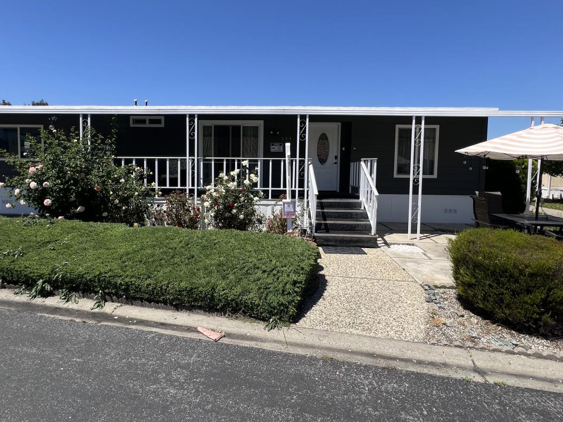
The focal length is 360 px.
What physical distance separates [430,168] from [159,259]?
8.31 meters

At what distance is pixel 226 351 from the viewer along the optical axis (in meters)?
3.23

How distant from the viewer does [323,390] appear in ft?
8.94

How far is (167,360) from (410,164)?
782 centimetres

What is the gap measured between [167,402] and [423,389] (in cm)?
185

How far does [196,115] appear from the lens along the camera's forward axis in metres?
8.18

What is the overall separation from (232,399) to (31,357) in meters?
1.81

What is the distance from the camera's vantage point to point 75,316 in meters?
3.84

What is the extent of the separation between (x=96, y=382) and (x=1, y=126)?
35.1 feet

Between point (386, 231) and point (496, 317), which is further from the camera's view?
point (386, 231)

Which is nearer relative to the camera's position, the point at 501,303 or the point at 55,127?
the point at 501,303

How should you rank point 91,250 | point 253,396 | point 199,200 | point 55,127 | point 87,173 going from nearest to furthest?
point 253,396 < point 91,250 < point 87,173 < point 199,200 < point 55,127

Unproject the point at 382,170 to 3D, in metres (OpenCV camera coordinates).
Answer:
(2.81, -1.16, 10.19)

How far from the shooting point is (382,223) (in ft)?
32.6

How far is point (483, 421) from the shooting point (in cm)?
249

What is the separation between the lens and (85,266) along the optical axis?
14.3ft

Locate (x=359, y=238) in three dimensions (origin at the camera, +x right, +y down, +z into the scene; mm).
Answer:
(1513, 522, 7173)

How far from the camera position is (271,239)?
5390mm

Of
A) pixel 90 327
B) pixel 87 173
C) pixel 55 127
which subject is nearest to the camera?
pixel 90 327

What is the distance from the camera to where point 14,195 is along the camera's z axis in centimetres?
685

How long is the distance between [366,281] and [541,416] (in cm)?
264

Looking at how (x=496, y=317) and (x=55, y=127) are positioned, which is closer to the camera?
(x=496, y=317)

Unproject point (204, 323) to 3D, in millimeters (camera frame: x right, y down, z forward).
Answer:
(-805, 1158, 3737)
